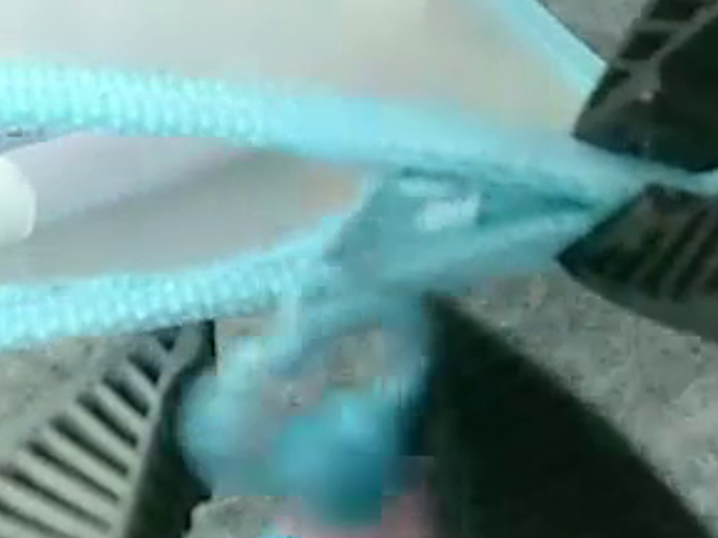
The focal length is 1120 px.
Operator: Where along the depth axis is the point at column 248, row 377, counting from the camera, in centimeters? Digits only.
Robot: 11.7
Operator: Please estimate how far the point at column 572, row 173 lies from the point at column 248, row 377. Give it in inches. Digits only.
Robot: 1.7
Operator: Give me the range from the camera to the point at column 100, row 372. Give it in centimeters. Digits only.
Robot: 11.8
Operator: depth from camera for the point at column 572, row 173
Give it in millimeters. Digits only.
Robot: 127
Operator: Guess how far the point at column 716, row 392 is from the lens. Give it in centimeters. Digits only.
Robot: 21.0
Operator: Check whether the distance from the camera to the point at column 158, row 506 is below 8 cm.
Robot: No.
